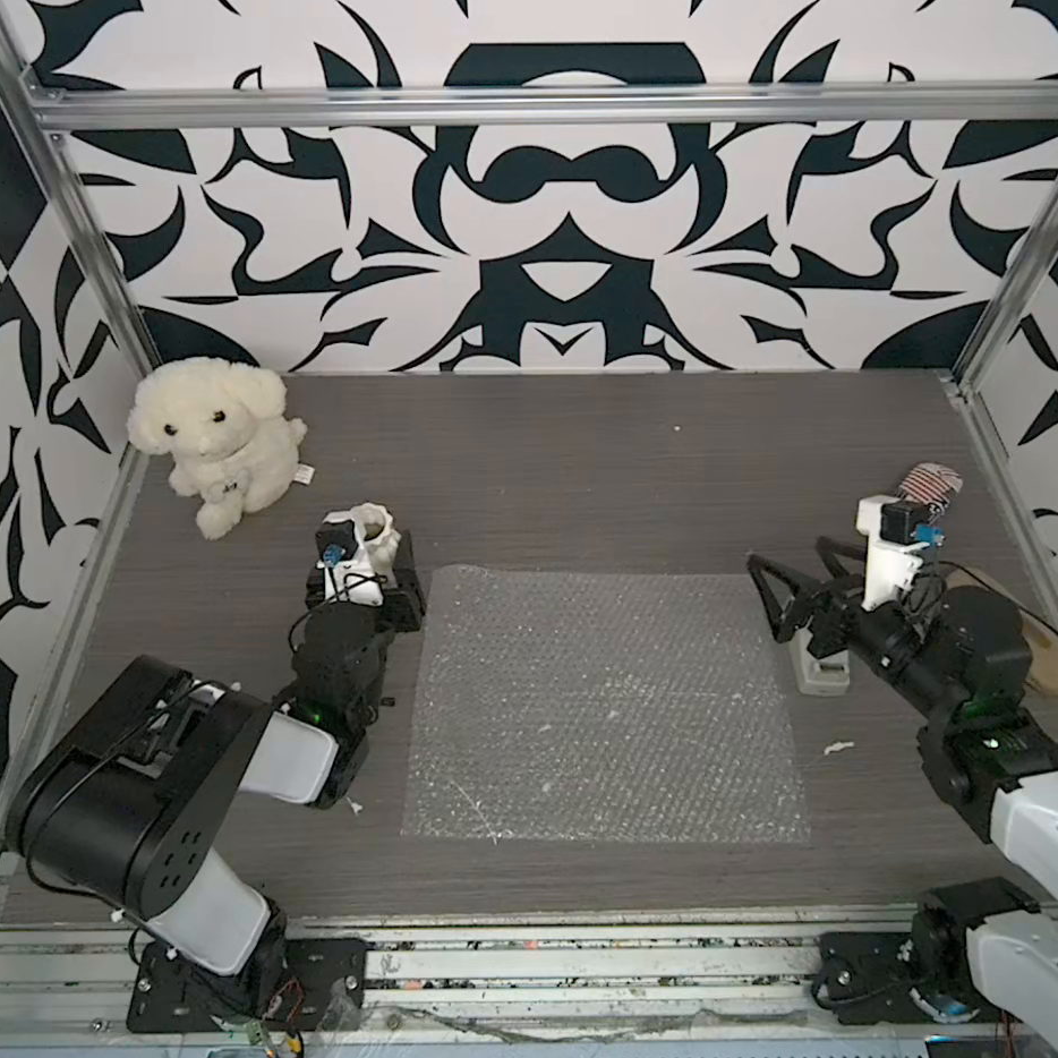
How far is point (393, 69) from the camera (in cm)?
92.8
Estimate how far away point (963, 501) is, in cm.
107.8
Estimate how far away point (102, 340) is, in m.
1.157
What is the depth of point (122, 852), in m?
0.447
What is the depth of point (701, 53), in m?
0.920
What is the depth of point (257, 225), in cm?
108.3
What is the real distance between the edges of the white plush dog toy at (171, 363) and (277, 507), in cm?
22.2
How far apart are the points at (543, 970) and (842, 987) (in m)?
0.262
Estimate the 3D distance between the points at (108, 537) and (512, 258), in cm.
64.3
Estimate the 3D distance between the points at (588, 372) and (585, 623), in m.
0.430
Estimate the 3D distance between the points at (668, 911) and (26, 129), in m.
1.055
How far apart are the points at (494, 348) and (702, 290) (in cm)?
30.5
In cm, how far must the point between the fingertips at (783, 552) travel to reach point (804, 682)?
20.1
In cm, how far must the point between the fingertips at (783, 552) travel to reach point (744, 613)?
20.2
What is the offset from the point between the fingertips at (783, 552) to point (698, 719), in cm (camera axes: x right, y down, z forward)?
-5.9, 18.8, 10.2
